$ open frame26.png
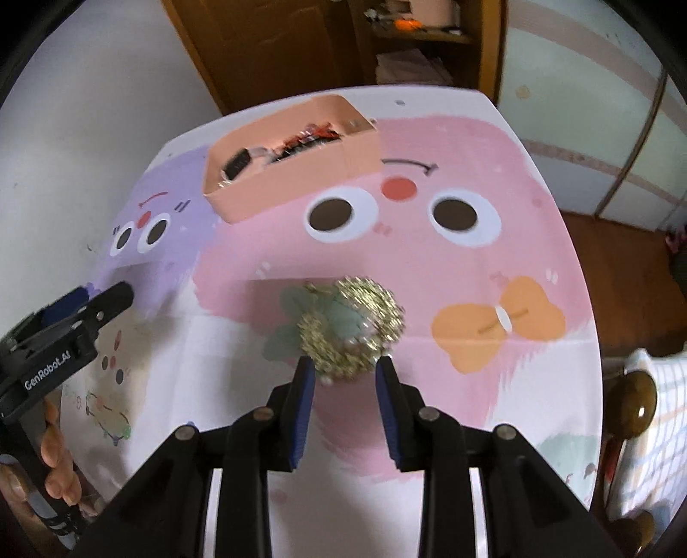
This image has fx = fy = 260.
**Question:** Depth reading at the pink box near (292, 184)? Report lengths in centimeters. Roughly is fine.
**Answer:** 23

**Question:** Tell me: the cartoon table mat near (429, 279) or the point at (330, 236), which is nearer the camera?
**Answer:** cartoon table mat near (429, 279)

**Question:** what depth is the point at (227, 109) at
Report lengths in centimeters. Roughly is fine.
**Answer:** 116

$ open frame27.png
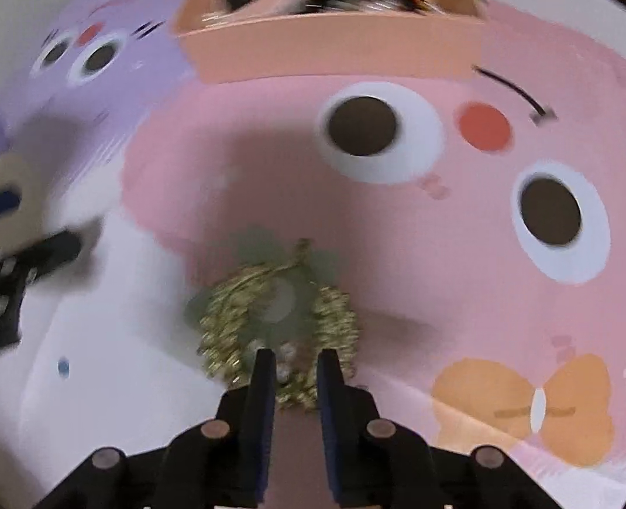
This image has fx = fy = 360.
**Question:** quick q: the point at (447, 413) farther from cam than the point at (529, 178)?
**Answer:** No.

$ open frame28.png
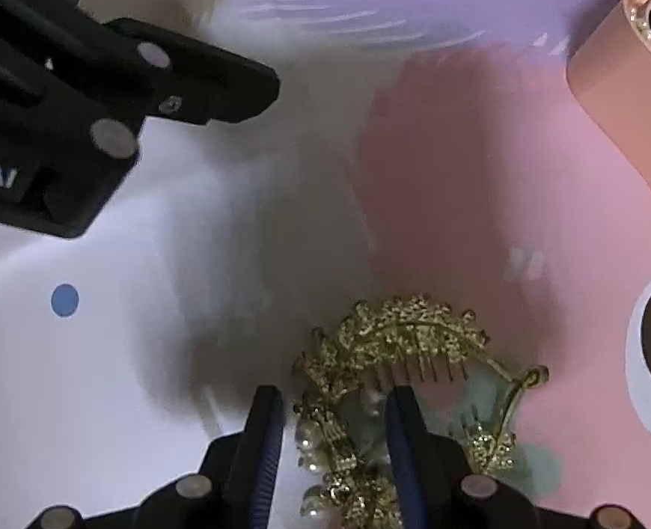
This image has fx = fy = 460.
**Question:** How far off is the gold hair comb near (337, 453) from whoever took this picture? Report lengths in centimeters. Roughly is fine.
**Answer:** 12

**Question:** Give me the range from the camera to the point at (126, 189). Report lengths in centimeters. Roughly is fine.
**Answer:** 14

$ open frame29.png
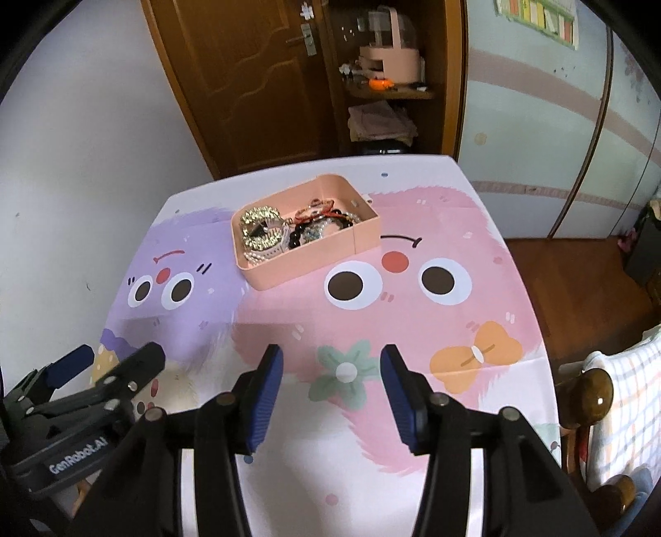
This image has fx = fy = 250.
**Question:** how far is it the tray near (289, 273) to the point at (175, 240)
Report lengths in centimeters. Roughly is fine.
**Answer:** 27

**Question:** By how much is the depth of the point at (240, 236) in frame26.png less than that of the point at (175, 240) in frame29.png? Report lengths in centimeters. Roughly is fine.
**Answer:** 17

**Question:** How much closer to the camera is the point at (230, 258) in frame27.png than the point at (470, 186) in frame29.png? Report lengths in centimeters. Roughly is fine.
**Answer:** 20

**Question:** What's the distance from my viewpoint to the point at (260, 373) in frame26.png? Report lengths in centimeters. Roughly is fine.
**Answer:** 18

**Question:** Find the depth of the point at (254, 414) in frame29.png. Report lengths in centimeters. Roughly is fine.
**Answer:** 7

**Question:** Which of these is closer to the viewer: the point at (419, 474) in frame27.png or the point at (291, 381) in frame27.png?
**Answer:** point at (419, 474) in frame27.png

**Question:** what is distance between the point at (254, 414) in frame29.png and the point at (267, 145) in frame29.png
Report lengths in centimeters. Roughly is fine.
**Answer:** 159

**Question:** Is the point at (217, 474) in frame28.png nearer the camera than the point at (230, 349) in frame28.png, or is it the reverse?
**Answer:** point at (217, 474) in frame28.png

